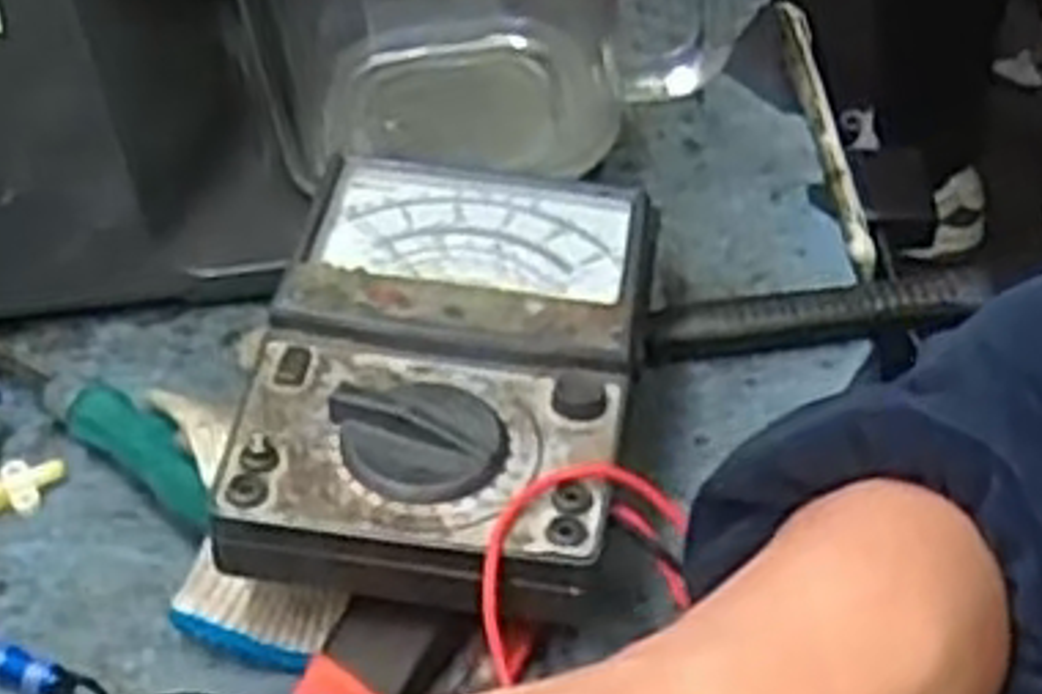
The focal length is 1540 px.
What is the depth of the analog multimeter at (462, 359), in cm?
47.4
